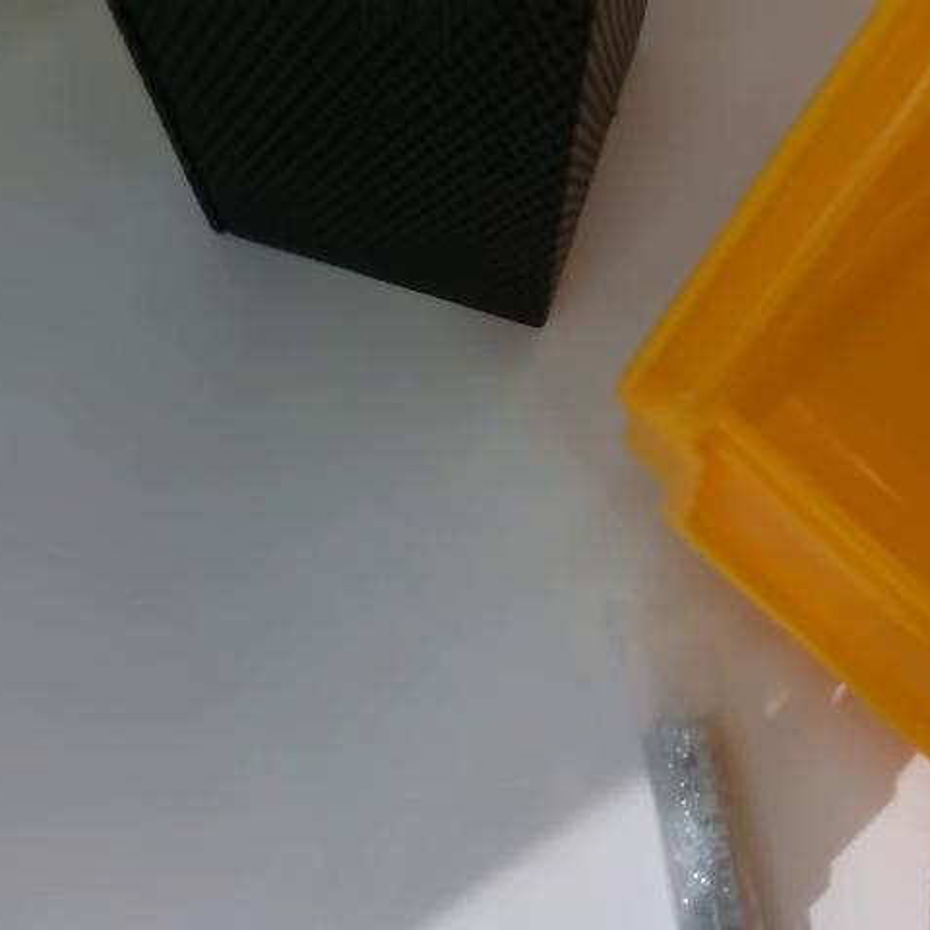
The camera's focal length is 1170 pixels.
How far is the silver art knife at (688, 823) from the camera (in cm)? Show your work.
Physical size ≈ 1.2 cm
Endpoints: (660, 830), (728, 815)
Apparent size = √((728 - 660)² + (830 - 815)²) = 70 px
Distance from the camera = focal length × physical size / apparent size = 1170 × 1.2 / 70 = 20.1 cm
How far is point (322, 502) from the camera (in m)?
0.225
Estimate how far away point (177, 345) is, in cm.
23.3
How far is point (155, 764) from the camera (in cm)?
21.1
